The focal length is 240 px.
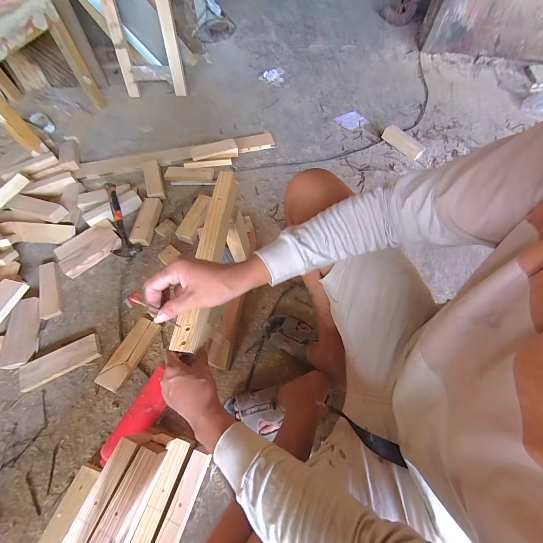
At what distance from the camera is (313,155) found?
44.04 inches

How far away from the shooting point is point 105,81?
4.403 feet

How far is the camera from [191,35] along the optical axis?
1.545 metres

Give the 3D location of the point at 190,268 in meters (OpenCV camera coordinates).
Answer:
(-0.102, -0.004, 0.308)

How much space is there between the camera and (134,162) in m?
1.034

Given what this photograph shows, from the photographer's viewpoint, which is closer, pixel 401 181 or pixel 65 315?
pixel 401 181

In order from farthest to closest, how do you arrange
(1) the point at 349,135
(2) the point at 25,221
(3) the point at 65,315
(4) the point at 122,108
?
1. (4) the point at 122,108
2. (1) the point at 349,135
3. (2) the point at 25,221
4. (3) the point at 65,315

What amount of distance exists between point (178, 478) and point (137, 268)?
0.604m

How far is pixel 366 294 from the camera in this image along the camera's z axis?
1.419ft

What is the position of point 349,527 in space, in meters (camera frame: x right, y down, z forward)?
(0.079, 0.261, 0.249)

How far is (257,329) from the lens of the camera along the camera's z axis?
2.410 ft

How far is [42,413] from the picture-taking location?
62.6 centimetres

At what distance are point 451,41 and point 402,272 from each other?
6.320 ft

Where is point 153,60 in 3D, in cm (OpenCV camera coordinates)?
(-65.0, -116.7, 135.2)

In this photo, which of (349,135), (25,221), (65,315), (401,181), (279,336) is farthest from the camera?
(349,135)

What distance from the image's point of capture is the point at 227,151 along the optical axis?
103.6 cm

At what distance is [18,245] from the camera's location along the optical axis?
2.818ft

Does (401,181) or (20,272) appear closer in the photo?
(401,181)

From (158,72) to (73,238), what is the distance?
105.2 cm

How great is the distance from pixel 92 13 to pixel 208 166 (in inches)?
45.30

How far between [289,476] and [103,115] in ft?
5.704

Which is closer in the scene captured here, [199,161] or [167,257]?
[167,257]

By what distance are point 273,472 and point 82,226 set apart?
1.056m
